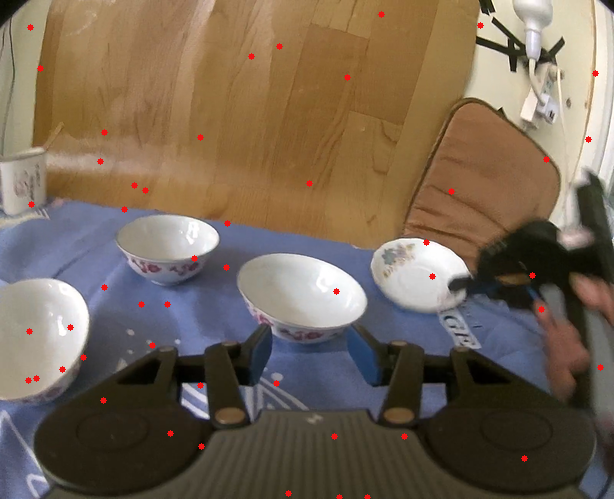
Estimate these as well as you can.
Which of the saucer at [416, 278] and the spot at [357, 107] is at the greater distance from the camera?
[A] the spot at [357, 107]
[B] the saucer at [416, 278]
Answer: A
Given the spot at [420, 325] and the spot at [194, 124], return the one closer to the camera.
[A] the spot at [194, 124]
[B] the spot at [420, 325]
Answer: B
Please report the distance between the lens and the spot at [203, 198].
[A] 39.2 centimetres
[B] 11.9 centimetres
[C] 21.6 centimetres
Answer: A
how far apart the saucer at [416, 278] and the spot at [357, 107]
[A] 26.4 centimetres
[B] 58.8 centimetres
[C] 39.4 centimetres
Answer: A
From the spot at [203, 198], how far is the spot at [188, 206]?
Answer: 2.6 centimetres
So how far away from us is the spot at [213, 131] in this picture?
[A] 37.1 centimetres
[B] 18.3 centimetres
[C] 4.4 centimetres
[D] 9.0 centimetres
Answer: A
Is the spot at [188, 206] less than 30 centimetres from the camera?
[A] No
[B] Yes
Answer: A
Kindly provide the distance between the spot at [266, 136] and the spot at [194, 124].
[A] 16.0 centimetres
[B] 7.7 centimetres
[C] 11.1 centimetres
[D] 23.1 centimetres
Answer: C
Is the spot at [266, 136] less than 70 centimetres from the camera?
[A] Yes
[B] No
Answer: A
